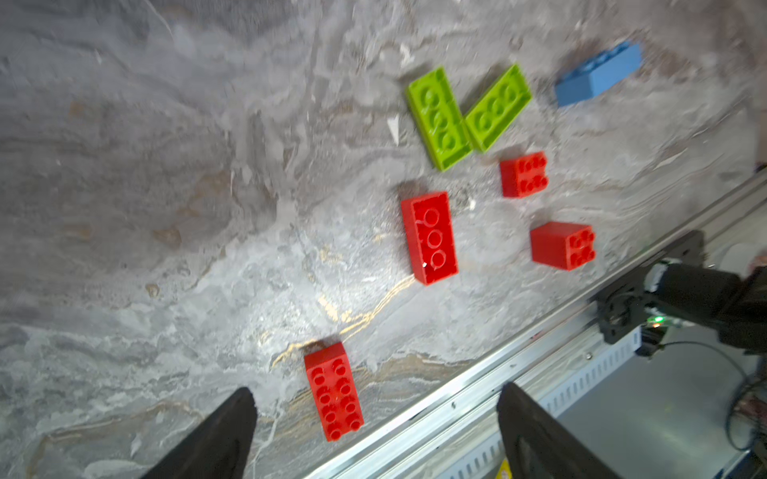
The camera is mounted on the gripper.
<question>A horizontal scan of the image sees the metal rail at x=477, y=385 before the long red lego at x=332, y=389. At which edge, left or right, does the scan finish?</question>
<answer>Left.</answer>
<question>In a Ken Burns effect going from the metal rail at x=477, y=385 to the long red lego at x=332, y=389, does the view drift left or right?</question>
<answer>Left.</answer>
